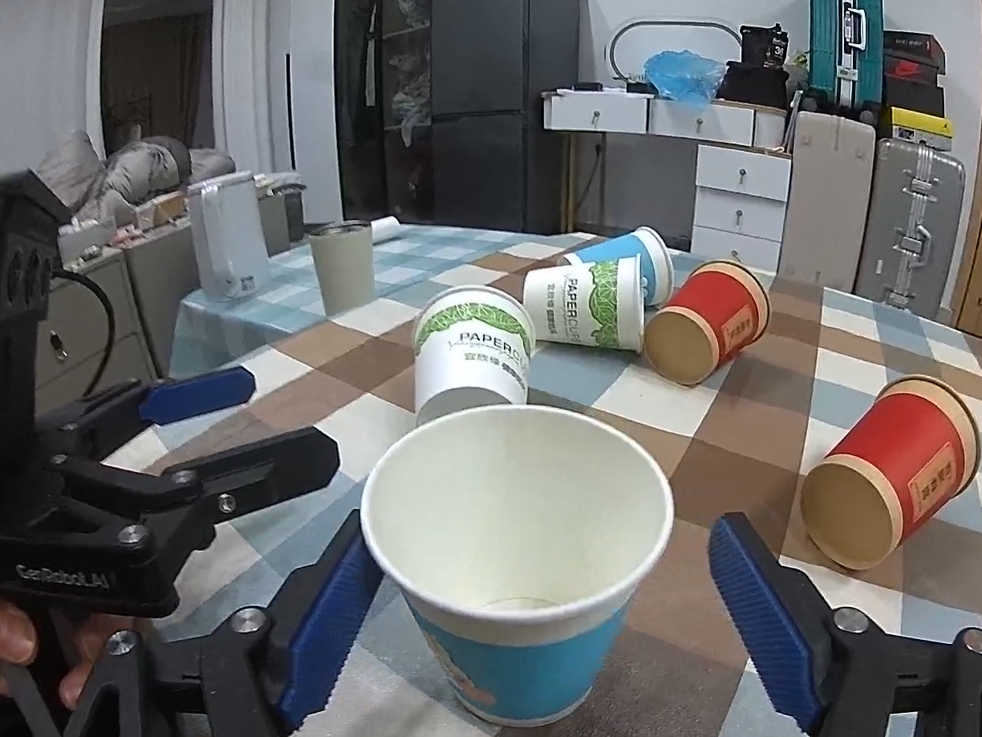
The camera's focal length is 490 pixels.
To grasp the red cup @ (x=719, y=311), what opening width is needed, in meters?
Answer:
0.059 meters
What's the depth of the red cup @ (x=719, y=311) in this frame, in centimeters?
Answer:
31.6 centimeters
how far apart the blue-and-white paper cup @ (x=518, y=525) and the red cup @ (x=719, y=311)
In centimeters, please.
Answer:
23.3 centimeters
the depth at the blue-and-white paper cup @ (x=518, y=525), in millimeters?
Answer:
143 millimeters
